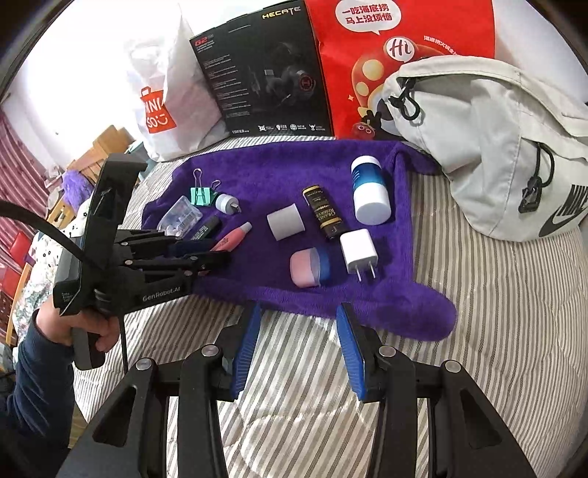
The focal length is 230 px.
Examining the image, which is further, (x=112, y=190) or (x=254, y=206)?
(x=254, y=206)

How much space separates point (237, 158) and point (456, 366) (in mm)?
343

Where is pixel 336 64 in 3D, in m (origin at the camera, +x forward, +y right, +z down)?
(0.210, 0.047, -0.233)

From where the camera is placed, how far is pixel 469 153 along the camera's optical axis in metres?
0.150

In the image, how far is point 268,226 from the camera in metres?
0.252

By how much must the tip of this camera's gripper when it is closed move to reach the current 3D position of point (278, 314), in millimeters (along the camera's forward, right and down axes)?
(70, -20, 22)

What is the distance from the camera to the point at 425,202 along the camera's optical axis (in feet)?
0.751

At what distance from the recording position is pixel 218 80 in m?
0.289

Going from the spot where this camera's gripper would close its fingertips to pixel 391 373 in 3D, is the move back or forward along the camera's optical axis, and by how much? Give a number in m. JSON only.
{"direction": "back", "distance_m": 0.066}

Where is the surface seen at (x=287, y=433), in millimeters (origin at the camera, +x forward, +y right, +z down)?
(139, -9, 149)

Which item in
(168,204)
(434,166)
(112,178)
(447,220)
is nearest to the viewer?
(112,178)

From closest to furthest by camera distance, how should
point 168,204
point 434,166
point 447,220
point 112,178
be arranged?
point 112,178, point 447,220, point 434,166, point 168,204

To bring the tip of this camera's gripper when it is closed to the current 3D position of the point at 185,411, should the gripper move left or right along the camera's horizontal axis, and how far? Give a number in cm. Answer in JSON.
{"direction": "left", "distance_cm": 3.3}

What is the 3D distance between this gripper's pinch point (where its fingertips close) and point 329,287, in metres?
0.071

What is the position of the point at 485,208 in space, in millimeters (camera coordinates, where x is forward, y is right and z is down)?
(159, 180, -40)

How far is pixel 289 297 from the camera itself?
0.549 feet

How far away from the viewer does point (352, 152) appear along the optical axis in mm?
259

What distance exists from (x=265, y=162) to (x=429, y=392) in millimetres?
315

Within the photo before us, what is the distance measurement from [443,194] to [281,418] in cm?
29.0

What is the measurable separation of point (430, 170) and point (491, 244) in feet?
0.393

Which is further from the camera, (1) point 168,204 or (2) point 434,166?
(1) point 168,204

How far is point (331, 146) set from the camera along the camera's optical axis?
264 mm

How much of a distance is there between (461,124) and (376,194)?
113 millimetres

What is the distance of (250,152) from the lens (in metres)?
0.301

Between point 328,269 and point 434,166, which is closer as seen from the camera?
point 328,269

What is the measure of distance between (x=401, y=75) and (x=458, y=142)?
0.271 ft

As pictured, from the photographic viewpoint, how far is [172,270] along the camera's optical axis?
0.554ft
